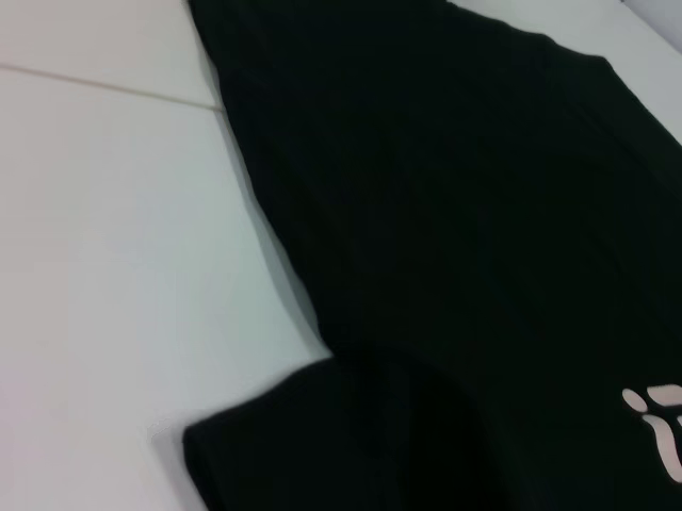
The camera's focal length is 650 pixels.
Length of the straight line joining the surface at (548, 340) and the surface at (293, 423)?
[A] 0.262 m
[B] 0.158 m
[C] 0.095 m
[B]
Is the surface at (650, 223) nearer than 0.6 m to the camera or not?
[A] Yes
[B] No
[A]
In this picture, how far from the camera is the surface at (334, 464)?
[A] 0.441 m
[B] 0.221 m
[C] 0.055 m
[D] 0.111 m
[B]
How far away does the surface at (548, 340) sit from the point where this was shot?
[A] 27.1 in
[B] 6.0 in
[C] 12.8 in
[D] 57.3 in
[C]
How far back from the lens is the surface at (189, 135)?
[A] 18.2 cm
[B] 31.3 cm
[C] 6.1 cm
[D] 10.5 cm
[B]
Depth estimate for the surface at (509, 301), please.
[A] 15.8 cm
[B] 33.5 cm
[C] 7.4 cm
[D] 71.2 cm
[B]
